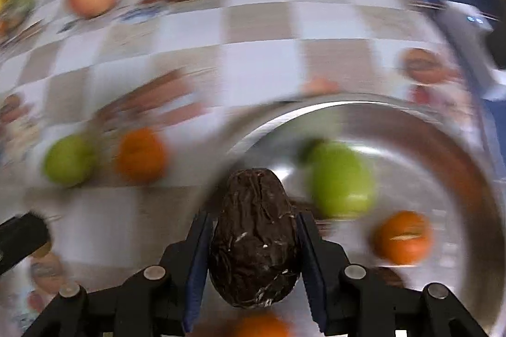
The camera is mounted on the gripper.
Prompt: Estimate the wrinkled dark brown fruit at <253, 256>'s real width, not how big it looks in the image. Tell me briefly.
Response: About 3.2 centimetres, judging by the image.

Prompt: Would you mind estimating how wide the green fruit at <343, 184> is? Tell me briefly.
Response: About 3.8 centimetres.

